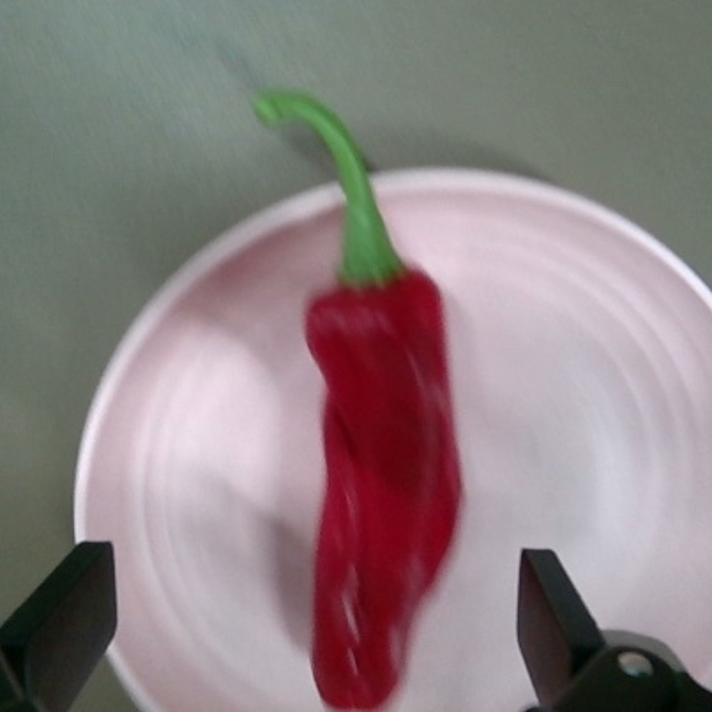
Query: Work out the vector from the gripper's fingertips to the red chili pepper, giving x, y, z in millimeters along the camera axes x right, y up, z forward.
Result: (13, 62, -1)
